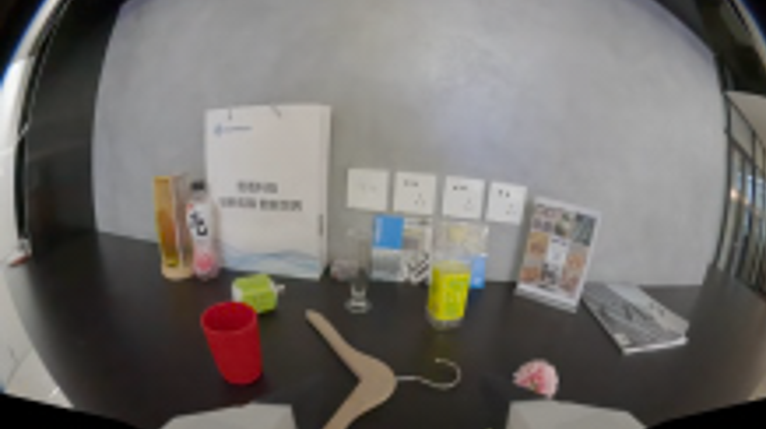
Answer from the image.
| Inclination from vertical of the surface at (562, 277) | 5 deg |
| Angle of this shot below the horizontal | 14 deg |
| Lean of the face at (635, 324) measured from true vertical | 90 deg |
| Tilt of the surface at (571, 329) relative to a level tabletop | 0 deg |
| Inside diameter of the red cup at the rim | 6.6 cm |
